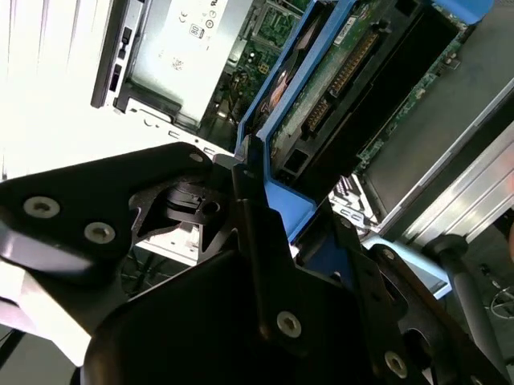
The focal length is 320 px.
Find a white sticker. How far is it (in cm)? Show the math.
Position in the image: (191, 24)
Edge pixels: (165, 23), (210, 38)
Size in the image = sqrt((210 - 165)^2 + (38 - 23)^2) = 47 px
Physical size ≈ 4.0 cm
Depth = focal length * physical size / size in the image = 320 * 4.0 / 47 = 27.2 cm
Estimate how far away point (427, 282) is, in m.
0.605
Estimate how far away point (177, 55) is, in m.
0.288
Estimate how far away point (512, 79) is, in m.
0.277
